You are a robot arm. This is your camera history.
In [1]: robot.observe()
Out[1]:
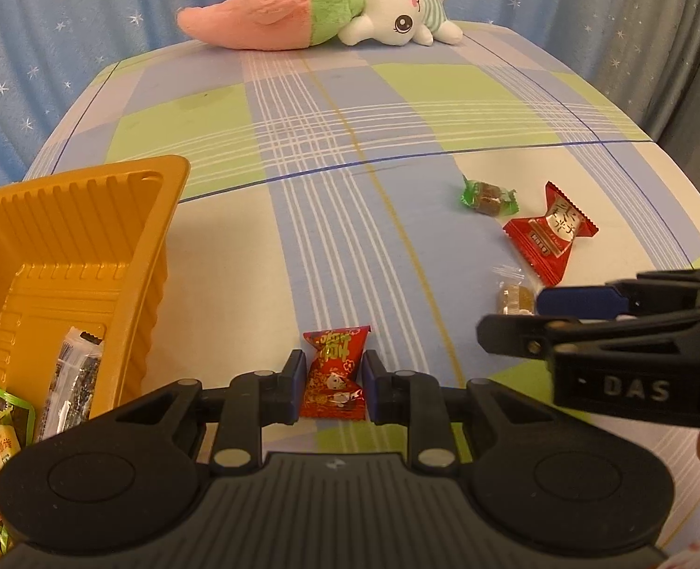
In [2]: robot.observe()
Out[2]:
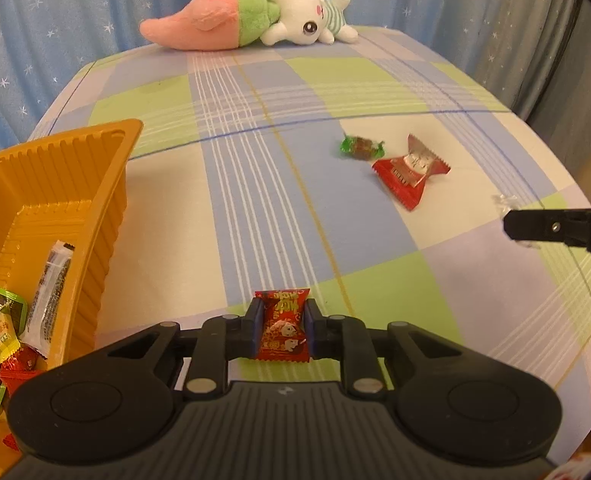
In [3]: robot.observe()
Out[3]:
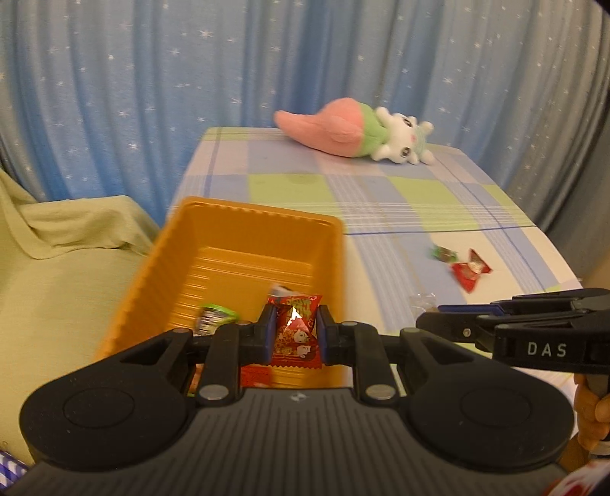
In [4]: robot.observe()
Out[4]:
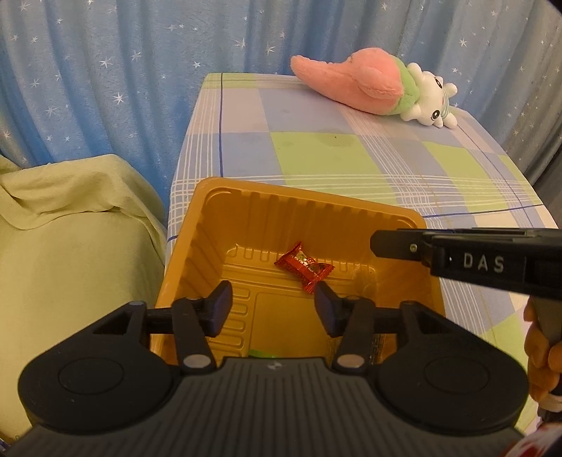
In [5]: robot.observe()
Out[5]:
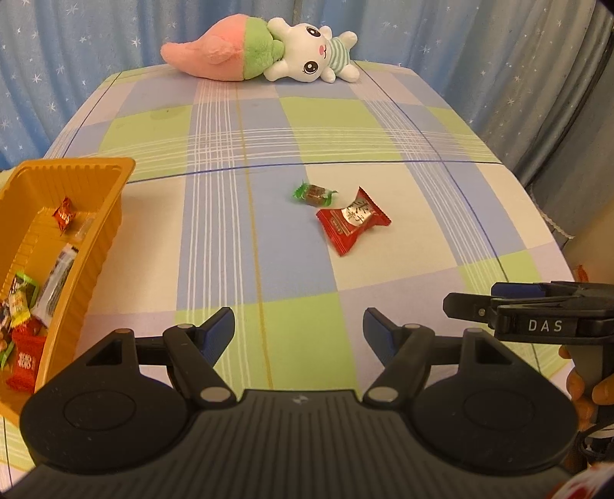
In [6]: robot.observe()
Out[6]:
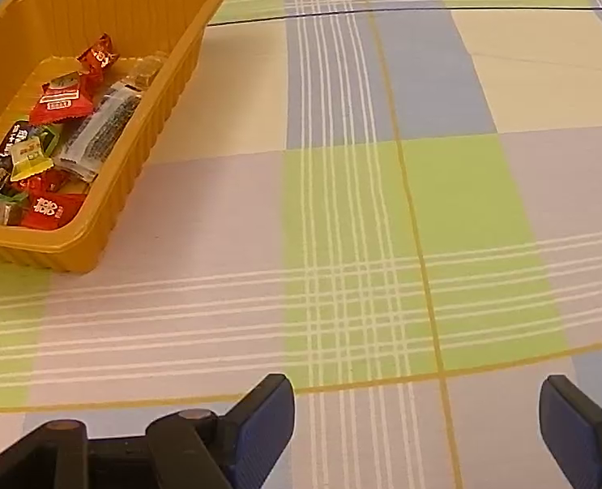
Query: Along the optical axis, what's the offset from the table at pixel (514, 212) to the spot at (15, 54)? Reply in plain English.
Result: Roughly 0.112 meters farther from the camera.
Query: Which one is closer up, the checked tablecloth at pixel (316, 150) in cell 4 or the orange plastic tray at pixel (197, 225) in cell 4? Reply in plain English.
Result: Closer: the orange plastic tray
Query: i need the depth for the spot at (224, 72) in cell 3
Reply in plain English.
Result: Looks like 0.644 meters.
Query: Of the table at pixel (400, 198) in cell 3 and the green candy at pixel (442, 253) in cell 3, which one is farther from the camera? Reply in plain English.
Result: I'd go with the table.
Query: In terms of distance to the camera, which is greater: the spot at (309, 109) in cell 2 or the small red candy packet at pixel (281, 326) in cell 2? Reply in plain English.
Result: The spot at (309, 109) in cell 2 sits farther back.
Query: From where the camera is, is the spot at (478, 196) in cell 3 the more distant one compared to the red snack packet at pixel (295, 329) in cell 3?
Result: Yes.
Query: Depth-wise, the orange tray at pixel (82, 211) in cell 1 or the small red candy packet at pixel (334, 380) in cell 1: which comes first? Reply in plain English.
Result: Closer: the small red candy packet
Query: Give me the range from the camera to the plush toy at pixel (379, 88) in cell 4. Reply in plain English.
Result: That's 0.379 meters.
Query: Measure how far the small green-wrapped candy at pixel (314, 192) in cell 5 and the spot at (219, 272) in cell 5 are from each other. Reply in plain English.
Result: Around 0.131 meters, point to point.
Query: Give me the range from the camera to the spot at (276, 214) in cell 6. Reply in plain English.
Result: It's 0.371 meters away.
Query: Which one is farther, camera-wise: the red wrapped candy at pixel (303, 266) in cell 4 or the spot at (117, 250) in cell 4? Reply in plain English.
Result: The more distant is the spot at (117, 250) in cell 4.
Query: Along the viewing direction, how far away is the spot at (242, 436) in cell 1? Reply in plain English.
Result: That's 0.069 meters.
